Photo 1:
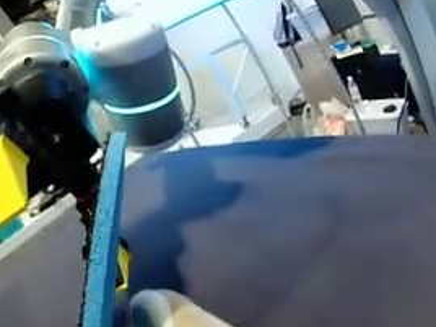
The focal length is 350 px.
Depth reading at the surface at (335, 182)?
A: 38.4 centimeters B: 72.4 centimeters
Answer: A
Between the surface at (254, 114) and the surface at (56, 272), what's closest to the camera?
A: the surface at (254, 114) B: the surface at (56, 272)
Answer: B
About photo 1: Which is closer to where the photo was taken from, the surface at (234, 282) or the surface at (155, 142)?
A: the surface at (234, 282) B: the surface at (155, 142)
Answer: A
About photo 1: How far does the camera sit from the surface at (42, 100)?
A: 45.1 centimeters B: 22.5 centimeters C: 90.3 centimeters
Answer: B
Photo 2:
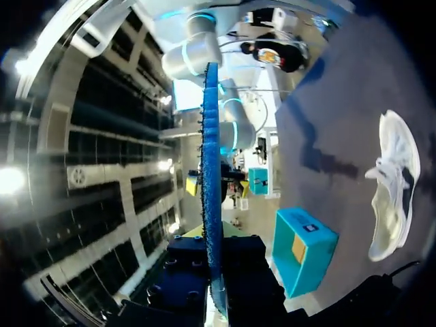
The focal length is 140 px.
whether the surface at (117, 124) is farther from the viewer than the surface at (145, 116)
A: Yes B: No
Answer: B
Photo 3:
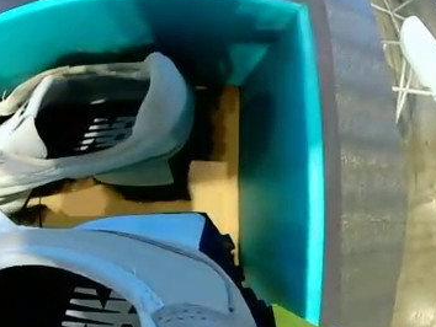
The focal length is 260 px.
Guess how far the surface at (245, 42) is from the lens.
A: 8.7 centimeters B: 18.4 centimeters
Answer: B
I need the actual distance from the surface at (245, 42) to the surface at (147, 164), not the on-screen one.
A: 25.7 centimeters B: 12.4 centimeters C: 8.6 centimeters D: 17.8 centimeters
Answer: B
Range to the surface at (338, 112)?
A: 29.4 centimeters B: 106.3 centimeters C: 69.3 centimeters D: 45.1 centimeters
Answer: A
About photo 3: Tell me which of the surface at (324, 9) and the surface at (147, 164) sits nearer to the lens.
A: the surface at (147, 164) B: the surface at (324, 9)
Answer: A
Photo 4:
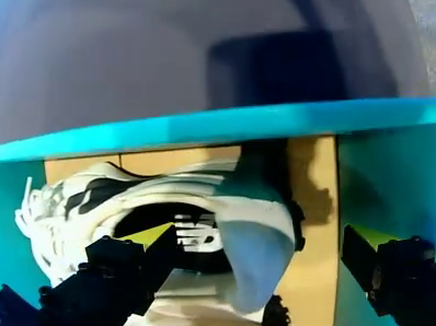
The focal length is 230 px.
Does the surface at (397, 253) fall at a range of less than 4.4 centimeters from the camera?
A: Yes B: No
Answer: B
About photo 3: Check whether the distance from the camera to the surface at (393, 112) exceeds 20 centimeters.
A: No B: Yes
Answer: B
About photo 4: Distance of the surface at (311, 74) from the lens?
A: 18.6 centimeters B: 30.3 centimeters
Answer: A
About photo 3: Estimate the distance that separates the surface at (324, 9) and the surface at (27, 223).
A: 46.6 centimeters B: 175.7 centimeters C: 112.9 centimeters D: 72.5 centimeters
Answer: A
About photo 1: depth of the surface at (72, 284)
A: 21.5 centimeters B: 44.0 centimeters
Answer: B
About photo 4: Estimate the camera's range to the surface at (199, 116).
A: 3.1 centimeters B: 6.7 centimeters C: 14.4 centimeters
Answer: B
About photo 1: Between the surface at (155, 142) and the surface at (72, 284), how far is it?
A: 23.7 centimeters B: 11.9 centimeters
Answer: A
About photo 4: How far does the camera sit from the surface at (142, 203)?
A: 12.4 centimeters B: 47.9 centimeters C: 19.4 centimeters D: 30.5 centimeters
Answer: A
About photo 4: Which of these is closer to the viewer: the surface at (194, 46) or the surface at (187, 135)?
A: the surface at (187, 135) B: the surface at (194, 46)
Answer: A
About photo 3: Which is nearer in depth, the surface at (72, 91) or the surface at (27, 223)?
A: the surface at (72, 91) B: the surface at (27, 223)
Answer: A
